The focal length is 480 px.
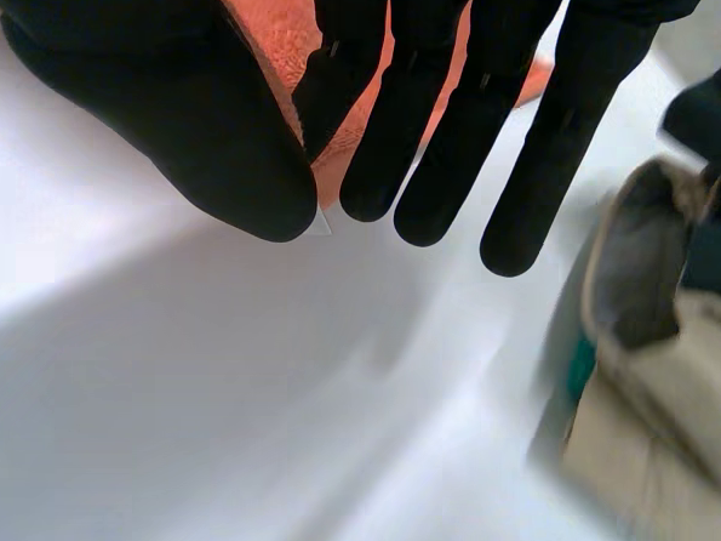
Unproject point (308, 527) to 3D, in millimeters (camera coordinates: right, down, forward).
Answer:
(-18, 90, 169)

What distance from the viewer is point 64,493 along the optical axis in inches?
5.81

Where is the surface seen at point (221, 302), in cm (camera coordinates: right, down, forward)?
(-5.3, 1.2, 18.3)

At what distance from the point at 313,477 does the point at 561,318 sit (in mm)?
155

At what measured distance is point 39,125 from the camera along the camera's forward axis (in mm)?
178

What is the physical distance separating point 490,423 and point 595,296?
0.265 ft

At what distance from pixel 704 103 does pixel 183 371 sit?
9.54 inches

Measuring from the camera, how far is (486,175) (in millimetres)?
279

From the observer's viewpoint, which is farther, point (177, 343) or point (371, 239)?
point (371, 239)

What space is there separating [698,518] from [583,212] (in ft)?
0.610

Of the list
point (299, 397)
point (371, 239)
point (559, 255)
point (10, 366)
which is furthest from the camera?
point (559, 255)

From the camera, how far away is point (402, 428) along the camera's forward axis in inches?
7.68

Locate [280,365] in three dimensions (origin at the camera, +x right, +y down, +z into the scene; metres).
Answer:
(-0.031, 0.036, 0.184)

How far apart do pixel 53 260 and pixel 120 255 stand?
21mm

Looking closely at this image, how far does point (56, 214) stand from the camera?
6.69 inches

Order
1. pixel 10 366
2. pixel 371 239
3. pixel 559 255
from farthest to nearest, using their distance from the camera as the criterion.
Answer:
pixel 559 255 → pixel 371 239 → pixel 10 366

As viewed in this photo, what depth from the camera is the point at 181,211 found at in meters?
0.189

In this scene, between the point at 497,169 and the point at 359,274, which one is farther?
the point at 497,169

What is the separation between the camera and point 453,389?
21.1 centimetres

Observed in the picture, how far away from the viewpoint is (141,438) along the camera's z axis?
159mm

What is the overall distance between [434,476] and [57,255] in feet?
0.538

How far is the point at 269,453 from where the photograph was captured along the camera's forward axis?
6.83 inches
